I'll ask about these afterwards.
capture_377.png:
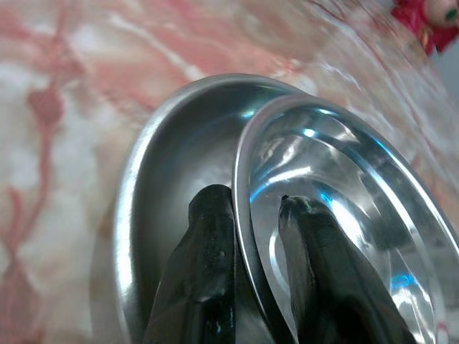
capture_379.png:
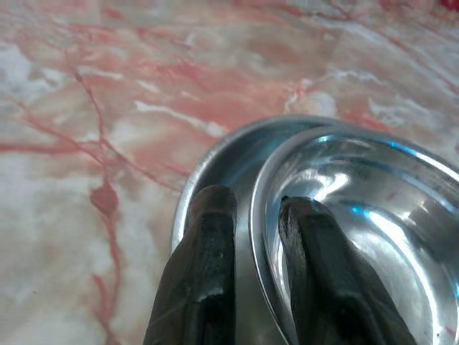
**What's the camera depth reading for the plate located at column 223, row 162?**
16.6 centimeters

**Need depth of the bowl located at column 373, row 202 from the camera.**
17.4 centimeters

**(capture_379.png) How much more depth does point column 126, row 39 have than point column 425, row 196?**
11.9 centimeters

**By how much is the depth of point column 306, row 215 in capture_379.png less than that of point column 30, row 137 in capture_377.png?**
4.2 centimeters

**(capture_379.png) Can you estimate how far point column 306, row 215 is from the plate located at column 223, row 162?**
9.2 centimeters

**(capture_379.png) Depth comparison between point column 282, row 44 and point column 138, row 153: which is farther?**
Point column 282, row 44

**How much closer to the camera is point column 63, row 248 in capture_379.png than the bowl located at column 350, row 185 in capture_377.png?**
3.7 centimeters

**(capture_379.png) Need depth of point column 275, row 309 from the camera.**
9.1 centimeters

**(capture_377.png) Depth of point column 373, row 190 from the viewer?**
18.0 centimeters

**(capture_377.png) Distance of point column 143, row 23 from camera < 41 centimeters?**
Yes

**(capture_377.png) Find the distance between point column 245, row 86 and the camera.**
15.9 centimeters

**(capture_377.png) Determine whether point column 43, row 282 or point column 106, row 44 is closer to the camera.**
Point column 43, row 282

